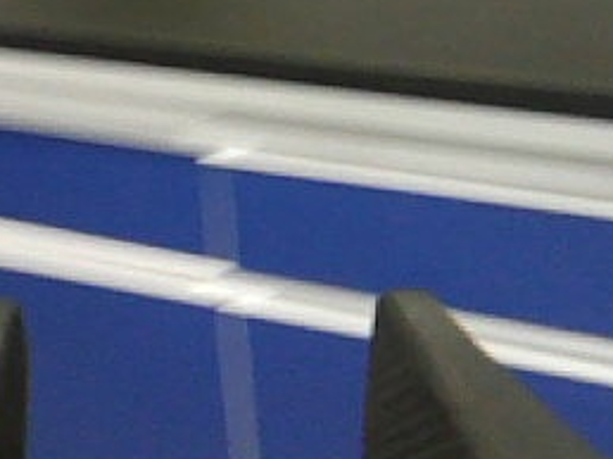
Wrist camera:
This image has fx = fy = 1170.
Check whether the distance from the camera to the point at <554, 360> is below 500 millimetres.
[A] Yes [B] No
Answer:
[B] No
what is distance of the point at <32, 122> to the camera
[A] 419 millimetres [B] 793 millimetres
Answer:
[B] 793 millimetres
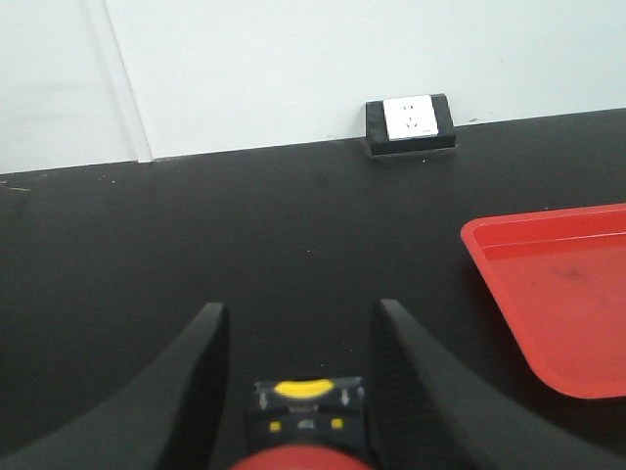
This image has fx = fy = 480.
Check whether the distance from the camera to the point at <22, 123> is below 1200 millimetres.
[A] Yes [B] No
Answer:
[A] Yes
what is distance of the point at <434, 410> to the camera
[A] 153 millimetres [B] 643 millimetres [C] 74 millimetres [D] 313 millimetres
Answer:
[C] 74 millimetres
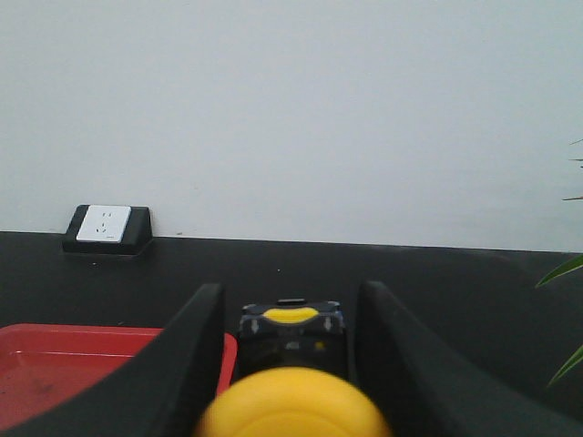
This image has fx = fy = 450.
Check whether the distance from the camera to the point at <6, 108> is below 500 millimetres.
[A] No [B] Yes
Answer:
[A] No
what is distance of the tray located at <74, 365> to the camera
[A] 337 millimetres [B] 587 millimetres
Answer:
[B] 587 millimetres
